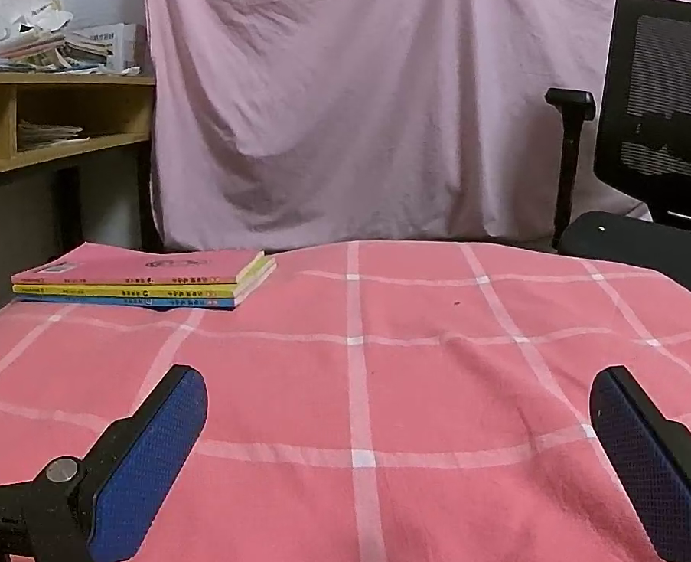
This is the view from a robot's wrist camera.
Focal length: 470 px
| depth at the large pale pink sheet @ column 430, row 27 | 39.1 in |
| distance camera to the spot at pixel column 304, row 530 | 6.2 in |
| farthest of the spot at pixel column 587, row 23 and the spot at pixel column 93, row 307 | The spot at pixel column 587, row 23 |
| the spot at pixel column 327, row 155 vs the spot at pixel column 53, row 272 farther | The spot at pixel column 327, row 155 |
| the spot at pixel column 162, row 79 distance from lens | 40.0 in |
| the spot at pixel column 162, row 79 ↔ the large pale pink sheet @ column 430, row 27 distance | 26.2 in |
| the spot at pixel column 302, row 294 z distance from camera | 14.0 in |
